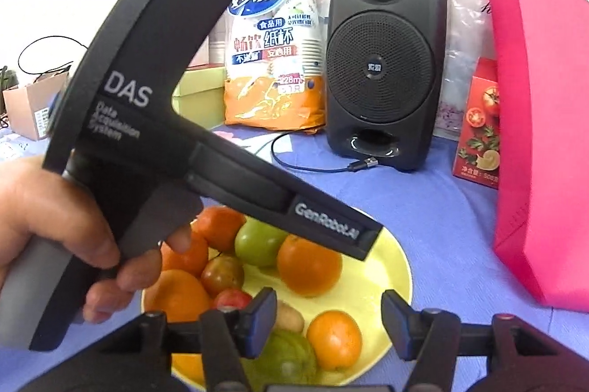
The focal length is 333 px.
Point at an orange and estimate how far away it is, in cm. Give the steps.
Pixel: (309, 267)
Endpoints: (276, 256), (337, 281)
Span in the image = sqrt((337 - 276)^2 + (281 - 256)^2) = 66 px
True span ≈ 4.1 cm
Distance = focal length * true span / span in the image = 333 * 4.1 / 66 = 20.7 cm
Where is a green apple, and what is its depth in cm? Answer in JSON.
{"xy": [259, 241], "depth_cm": 21.9}
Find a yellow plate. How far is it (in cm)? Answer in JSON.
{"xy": [391, 267], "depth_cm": 22.6}
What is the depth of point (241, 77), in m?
0.407
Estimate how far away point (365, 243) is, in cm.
13.7
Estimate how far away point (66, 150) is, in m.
0.067
